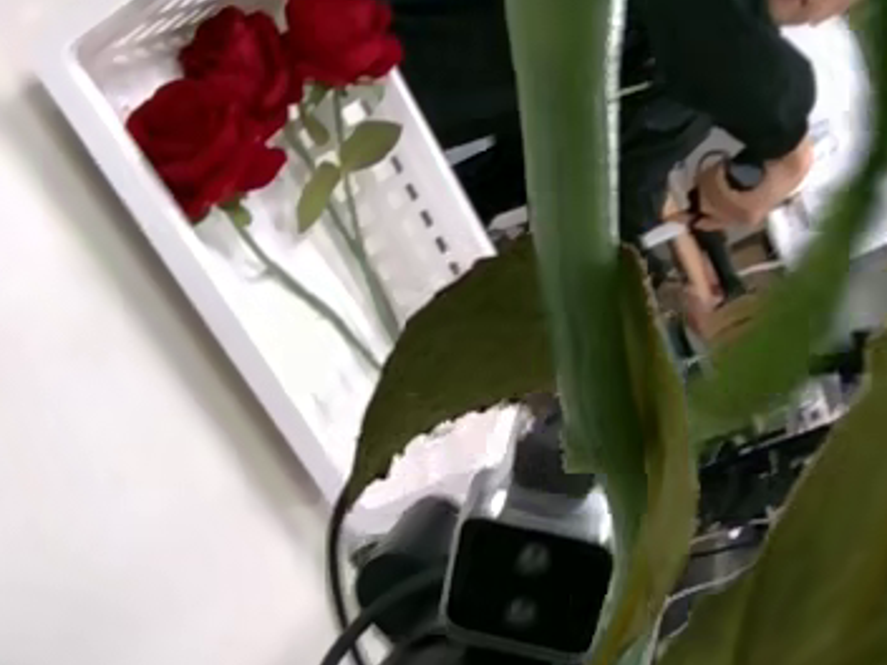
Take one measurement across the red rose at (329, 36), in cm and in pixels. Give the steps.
True size ≈ 7.9 cm
Edges: (286, 44), (390, 26)
Size in the image = √((390 − 286)² + (44 − 26)²) = 106 px
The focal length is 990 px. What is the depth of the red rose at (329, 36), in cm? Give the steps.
Depth = focal length × true size ÷ size in the image = 990 × 7.9 ÷ 106 = 73.8 cm
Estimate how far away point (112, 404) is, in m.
0.52
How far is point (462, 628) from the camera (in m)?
0.26
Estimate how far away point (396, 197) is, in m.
0.81
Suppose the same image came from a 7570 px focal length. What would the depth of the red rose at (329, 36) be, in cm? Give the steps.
Depth = focal length × true size ÷ size in the image = 7570 × 7.9 ÷ 106 = 564.2 cm
